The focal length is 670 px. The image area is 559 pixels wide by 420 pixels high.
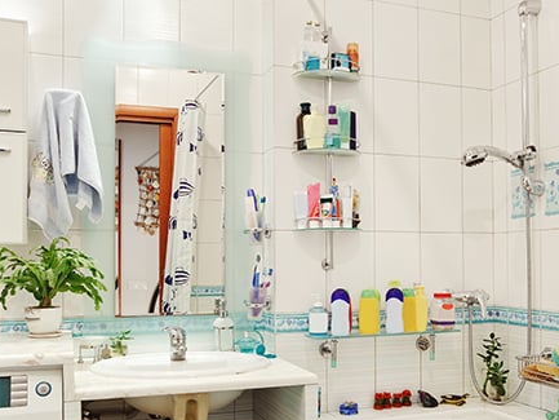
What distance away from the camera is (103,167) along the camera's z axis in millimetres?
2647

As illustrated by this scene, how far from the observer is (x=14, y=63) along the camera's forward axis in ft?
8.15

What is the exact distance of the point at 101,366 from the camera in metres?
2.25

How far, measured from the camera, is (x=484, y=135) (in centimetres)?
294

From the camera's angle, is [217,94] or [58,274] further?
[217,94]

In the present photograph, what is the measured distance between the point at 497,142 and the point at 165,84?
142 centimetres

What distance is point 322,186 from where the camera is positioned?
268 centimetres

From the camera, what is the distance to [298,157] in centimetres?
270

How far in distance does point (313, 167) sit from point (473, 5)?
3.50 feet

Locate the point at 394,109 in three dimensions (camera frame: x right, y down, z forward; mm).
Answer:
(488, -418, 2821)

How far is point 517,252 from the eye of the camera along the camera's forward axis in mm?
2722

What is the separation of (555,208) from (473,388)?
865mm

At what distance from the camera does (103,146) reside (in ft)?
8.73

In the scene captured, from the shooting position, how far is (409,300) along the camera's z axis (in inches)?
105

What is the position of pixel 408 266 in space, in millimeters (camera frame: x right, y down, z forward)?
(550, 243, 2787)

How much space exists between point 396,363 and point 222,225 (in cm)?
93

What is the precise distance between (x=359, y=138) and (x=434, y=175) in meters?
0.38

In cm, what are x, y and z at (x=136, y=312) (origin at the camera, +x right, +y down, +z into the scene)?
(-55, 40, 264)

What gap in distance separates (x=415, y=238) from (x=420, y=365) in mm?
539
